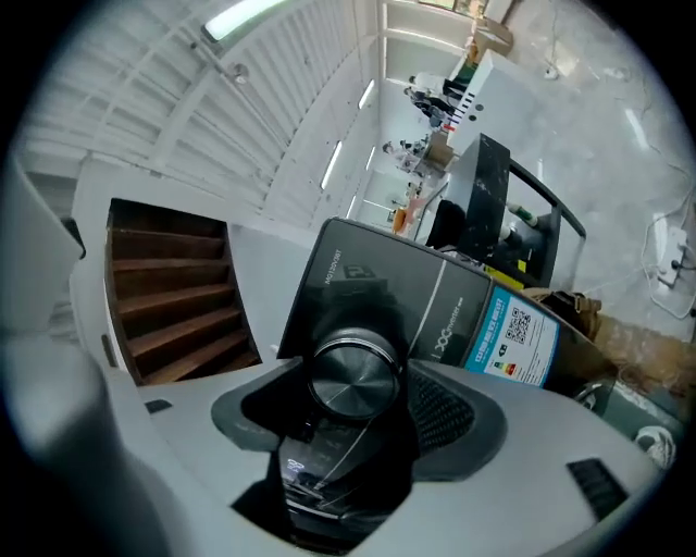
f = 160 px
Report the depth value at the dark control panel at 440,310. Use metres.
~0.10 m

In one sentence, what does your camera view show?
It shows a gripper positioned around a round knob on a dark appliance panel inside a big, bright white room.

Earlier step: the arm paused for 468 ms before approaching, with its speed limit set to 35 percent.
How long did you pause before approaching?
468 ms

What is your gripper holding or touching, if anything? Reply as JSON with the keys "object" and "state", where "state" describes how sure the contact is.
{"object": "round metallic knob", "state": "between the fingers, contact not certain"}

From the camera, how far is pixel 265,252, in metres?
~1.75 m

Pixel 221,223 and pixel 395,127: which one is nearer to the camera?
Pixel 221,223

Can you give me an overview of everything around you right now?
A dark appliance panel with a round metallic knob is right in front of my gripper, and a blue and white label with a QR code is stuck on the panel. To one side is a brown slatted opening in a pale surface. Beyond is a large white room with a ribbed ceiling, strip lights, a light floor and some people and equipment in the background.

